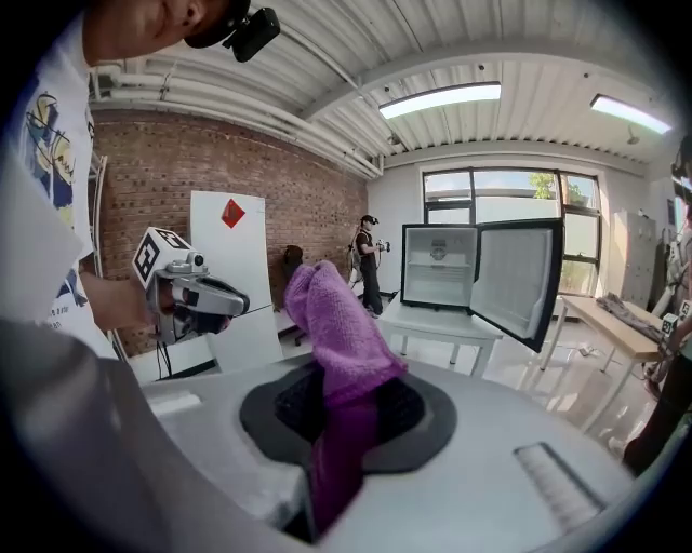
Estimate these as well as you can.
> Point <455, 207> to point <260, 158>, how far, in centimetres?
297.7 cm
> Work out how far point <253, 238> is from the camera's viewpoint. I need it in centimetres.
101.0 cm
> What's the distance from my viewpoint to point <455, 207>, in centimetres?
242.8 cm
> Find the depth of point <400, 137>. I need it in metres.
2.022 m
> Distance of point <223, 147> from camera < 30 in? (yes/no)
no
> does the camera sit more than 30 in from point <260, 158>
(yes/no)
yes
